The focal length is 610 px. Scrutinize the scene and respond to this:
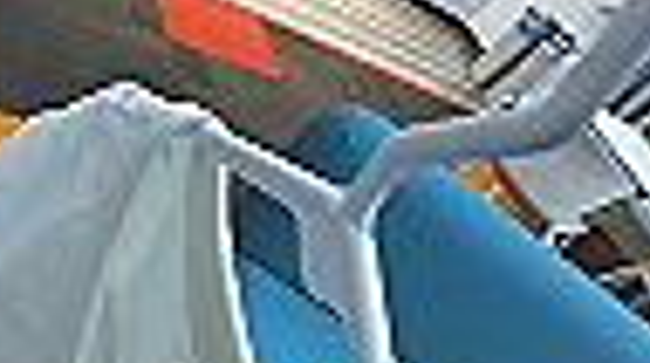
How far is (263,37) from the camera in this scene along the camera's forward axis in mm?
3275

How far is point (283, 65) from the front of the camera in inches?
128.04

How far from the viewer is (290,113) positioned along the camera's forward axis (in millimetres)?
3026

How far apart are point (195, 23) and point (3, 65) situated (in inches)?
45.61

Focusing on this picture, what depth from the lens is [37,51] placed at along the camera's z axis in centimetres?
199.2

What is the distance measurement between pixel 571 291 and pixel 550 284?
0.201 ft

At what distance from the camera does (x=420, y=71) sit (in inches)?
171.07

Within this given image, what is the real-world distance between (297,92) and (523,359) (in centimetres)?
204.0

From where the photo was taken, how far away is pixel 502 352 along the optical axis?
1.42 m

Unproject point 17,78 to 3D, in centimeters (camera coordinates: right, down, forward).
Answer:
(-99.5, -33.1, 185.7)

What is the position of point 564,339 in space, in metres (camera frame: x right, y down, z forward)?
(0.504, 0.335, 1.417)

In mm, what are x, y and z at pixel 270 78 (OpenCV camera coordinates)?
(-281, -521, 3082)

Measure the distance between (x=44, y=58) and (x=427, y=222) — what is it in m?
1.47

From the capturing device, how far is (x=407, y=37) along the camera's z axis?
4491mm

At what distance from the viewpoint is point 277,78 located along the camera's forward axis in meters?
3.13

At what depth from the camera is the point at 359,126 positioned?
3.991 ft

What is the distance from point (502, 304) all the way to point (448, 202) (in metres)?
0.27
